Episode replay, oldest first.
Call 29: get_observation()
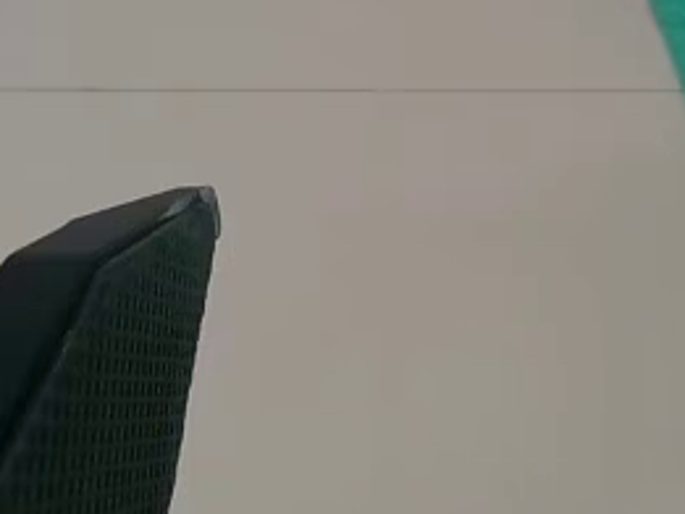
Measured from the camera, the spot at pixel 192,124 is 0.33 meters away.
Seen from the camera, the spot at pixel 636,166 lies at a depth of 0.27 meters.
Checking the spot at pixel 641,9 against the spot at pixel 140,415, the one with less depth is the spot at pixel 140,415.
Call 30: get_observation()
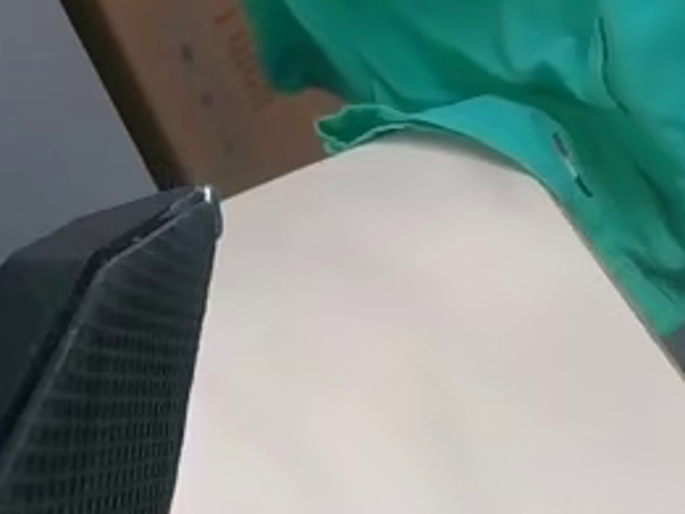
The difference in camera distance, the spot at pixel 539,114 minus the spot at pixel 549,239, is 0.08 meters.
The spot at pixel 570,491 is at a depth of 0.33 meters.
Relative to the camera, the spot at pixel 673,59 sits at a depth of 0.46 meters.
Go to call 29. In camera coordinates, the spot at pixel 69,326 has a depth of 0.07 meters.
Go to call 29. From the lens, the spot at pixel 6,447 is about 0.07 meters away.
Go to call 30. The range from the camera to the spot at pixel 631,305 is 0.39 meters.
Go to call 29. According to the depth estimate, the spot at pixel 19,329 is 0.07 meters from the camera.
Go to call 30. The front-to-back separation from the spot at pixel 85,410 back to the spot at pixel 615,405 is 0.28 meters.
